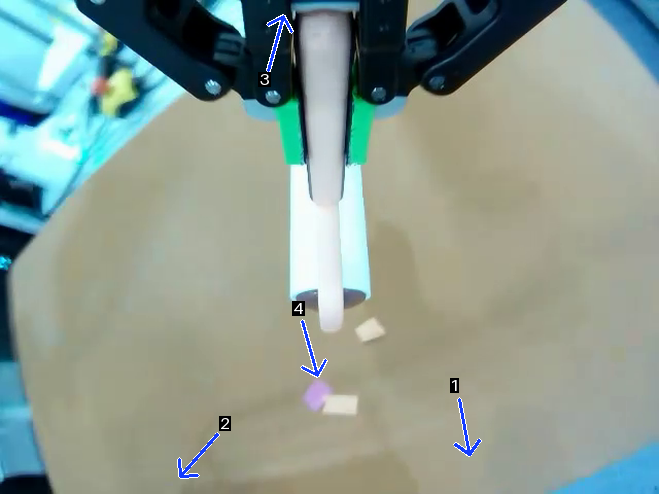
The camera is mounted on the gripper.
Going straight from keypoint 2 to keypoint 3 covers 50 centimeters.
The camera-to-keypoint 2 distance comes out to 38 centimeters.
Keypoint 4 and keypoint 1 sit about 16 centimeters from each other.
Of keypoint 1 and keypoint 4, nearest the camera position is keypoint 1.
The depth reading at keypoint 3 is 8 centimeters.
